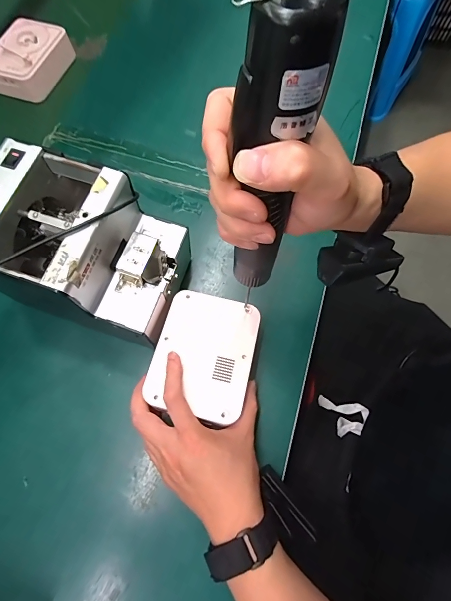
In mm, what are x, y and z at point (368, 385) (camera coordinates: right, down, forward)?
(245, 146, 588)

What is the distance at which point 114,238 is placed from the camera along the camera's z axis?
0.344 meters

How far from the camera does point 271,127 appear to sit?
15.7 centimetres

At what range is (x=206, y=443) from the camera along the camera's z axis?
0.980 ft

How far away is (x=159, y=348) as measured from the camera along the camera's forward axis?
34.7 centimetres

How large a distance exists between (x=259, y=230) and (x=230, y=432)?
0.663ft

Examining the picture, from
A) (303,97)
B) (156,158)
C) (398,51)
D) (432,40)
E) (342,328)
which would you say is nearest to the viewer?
(303,97)

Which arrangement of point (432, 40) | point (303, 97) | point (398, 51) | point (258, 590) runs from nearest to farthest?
point (303, 97)
point (258, 590)
point (398, 51)
point (432, 40)

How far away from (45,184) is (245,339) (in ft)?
0.831

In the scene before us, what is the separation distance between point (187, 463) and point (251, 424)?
0.074m

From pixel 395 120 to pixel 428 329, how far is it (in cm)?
125.4

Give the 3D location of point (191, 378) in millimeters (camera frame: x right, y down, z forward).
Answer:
(-34, 77, 333)

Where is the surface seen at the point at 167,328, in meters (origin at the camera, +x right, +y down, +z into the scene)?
(-0.062, 0.030, 0.356)

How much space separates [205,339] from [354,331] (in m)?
0.358

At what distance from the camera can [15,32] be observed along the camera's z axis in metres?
0.526

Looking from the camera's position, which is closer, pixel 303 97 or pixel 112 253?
pixel 303 97

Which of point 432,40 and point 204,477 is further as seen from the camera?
point 432,40

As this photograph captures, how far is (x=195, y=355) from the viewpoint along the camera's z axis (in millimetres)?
343

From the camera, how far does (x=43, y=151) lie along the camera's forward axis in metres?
0.305

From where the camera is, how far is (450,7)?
1423 millimetres

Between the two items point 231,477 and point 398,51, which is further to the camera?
point 398,51

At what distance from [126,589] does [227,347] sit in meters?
0.250

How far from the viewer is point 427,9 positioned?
1.122m
